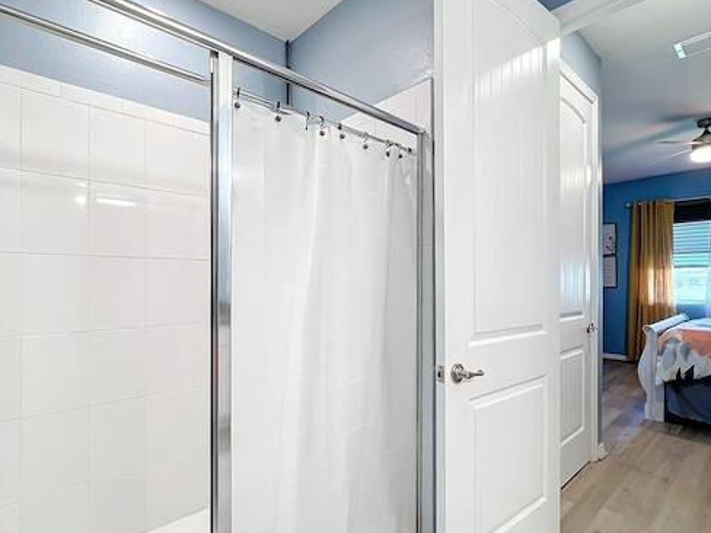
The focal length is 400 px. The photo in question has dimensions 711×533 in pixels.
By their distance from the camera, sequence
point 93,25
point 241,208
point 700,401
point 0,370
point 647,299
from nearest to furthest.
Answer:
point 241,208 → point 0,370 → point 93,25 → point 700,401 → point 647,299

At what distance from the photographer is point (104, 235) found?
1598 millimetres

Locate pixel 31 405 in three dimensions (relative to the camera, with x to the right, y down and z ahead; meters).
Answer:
(-1.24, 0.53, 1.38)

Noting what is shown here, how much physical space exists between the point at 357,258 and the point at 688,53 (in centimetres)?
294

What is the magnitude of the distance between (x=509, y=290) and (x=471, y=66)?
2.52 feet

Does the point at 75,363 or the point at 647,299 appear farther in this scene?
the point at 647,299

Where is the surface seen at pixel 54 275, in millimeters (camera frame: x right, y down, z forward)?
(-1188, 39, 1461)

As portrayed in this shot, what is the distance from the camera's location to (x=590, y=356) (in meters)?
2.63

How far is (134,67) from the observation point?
174 centimetres

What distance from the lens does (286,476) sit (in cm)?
116

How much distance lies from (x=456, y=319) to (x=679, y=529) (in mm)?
1722

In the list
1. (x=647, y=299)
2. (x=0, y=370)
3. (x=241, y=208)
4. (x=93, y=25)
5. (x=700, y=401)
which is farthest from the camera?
(x=647, y=299)

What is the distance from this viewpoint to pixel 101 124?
1619 mm

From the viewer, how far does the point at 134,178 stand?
1.70 m

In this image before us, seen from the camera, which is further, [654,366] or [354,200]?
[654,366]

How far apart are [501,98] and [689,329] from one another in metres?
3.19

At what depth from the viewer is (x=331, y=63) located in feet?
7.25

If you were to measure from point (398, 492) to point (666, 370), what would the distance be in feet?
9.48

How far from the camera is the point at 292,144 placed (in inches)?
47.3

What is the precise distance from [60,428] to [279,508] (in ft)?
3.26

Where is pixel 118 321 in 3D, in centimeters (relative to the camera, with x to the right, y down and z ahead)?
(-103, 24, 163)

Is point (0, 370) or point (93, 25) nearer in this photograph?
point (0, 370)

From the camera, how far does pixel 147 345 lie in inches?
67.4
